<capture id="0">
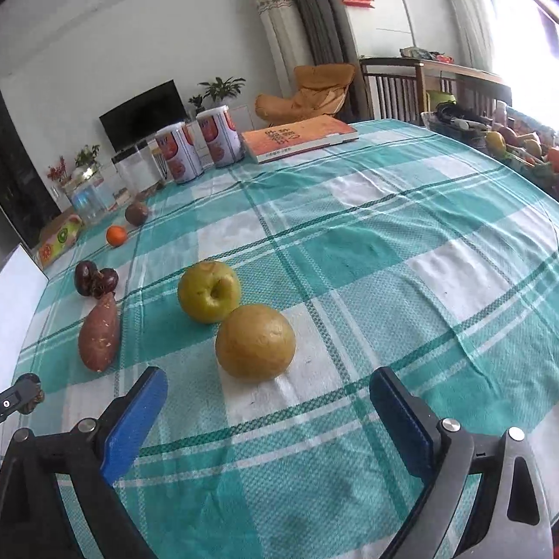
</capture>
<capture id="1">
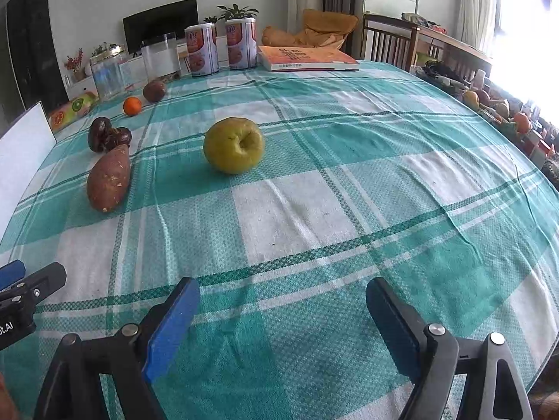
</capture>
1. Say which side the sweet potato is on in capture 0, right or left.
Left
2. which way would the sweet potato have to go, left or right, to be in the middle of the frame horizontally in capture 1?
Right
